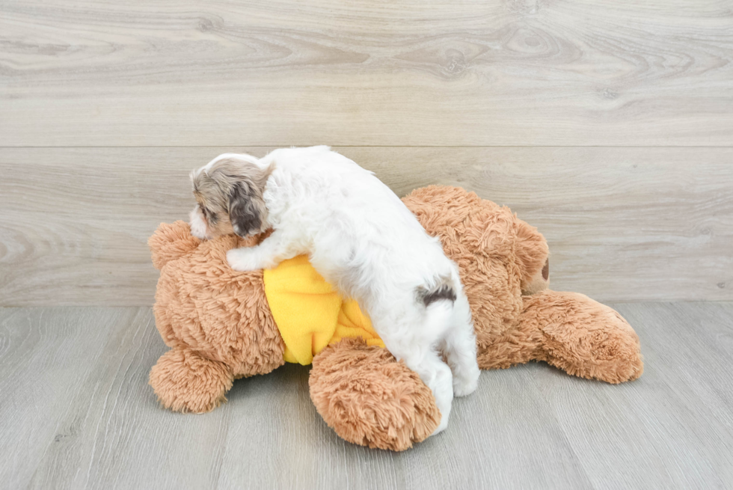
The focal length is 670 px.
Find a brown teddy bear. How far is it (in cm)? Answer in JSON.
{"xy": [351, 351], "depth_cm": 64.9}
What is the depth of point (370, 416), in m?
0.581
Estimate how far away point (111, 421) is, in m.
0.635
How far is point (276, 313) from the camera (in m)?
0.646
